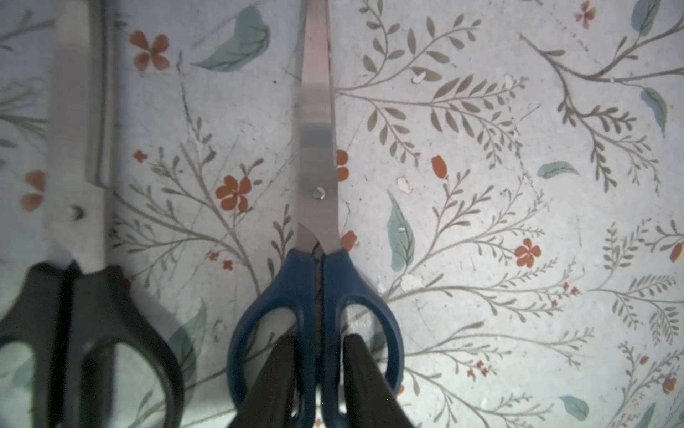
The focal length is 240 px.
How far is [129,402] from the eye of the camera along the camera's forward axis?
0.085m

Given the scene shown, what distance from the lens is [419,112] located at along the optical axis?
96mm

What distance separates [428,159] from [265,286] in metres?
0.081

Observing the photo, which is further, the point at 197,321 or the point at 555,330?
the point at 555,330

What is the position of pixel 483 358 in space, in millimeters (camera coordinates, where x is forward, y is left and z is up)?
(114, -74, -66)

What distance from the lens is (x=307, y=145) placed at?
0.089 metres

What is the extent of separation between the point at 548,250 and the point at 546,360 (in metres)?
0.054

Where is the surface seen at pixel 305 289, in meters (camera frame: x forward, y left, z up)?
(0.085, 0.009, -0.026)

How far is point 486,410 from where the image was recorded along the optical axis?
11.8 cm

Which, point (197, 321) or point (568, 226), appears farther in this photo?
point (568, 226)

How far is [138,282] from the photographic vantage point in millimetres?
84

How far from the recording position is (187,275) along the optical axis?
8.7 centimetres

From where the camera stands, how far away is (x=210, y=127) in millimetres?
83

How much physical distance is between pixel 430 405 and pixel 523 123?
0.127 metres

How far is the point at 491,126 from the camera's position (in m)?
0.102
